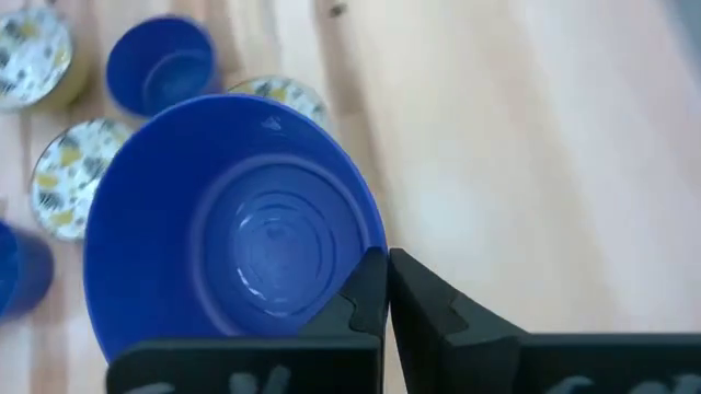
Question: the depth at the spot at pixel 272,163, in cm? Round it. Number only.
Answer: 16

Question: How far is the spot at pixel 599,261 from me, looking through this camera, in cm? Round it. Number only.
Answer: 33

Question: How far does the spot at pixel 322,314 sit from the spot at pixel 599,261, in cm? Round it. Number only.
Answer: 35

Question: What's the range from the camera to the spot at pixel 632,103, in cm? Round it. Number only.
Answer: 36

Question: Does the spot at pixel 219,220 or the spot at pixel 322,314 sit farther from the camera?
Answer: spot at pixel 219,220

